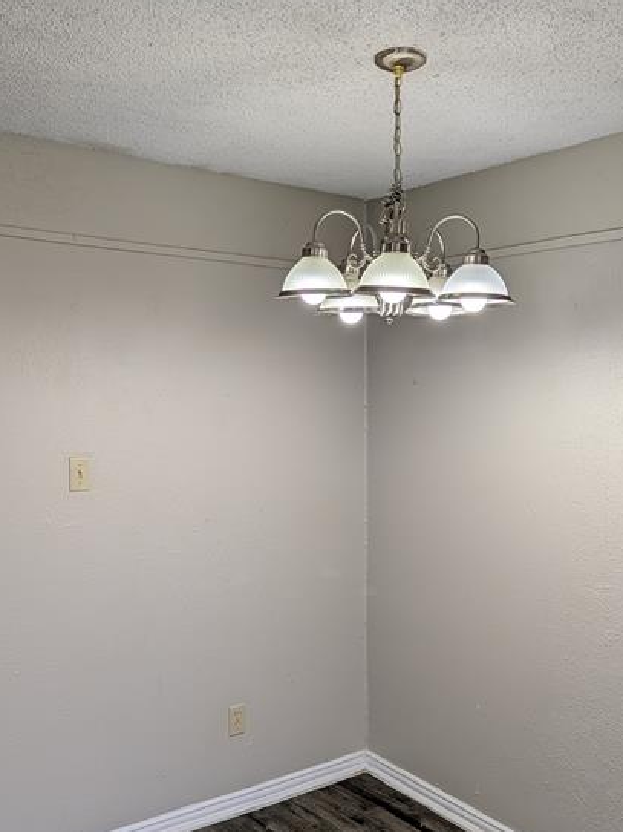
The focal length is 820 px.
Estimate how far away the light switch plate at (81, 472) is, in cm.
270.1
